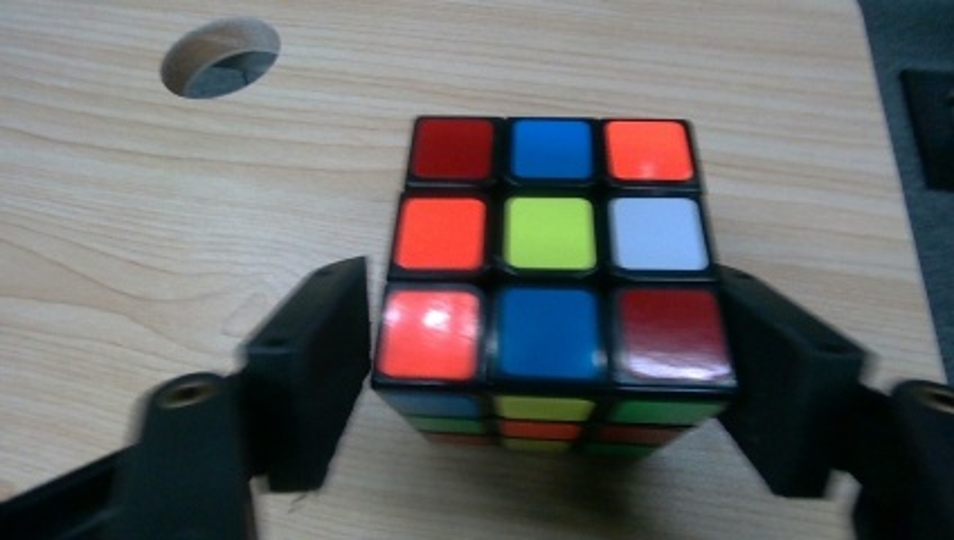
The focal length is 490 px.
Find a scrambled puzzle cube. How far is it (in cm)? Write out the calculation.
Pixel: (552, 352)
Endpoints: (390, 282), (716, 289)
Apparent span = sqrt((716 - 390)**2 + (289 - 282)**2) = 326 px
True span ~ 5.0 cm
Distance = focal length * true span / apparent span = 490 * 5.0 / 326 = 7.5 cm
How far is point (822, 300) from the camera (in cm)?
13.5
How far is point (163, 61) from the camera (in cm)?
20.4
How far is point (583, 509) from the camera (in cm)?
11.4
